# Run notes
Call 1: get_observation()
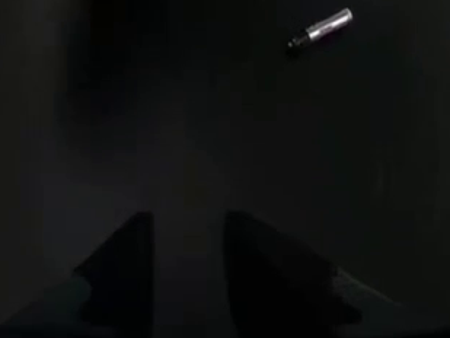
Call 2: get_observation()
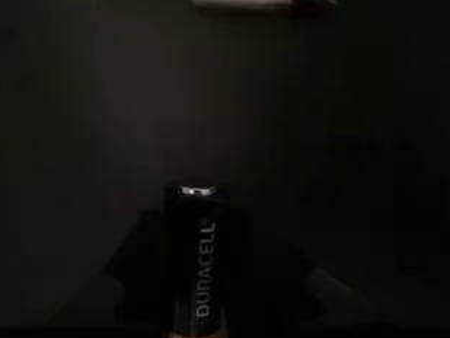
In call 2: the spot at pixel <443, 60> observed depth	15 centimeters
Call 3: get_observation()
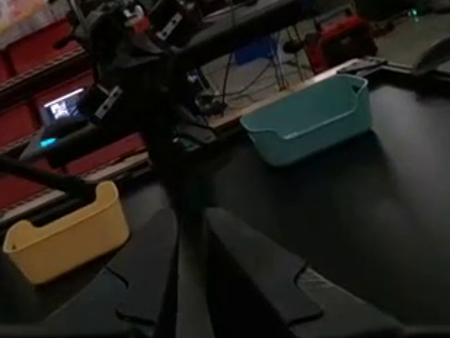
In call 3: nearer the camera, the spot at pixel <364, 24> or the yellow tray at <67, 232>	The yellow tray at <67, 232>
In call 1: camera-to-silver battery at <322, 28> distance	29 centimeters
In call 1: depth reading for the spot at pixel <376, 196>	28 centimeters
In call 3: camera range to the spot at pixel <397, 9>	452 centimeters
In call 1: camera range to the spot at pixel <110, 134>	27 centimeters
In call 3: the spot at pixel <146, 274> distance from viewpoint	7 centimeters
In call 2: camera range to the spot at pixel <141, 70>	16 centimeters
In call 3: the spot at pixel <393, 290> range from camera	36 centimeters
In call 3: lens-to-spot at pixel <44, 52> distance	246 centimeters
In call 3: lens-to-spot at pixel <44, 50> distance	246 centimeters
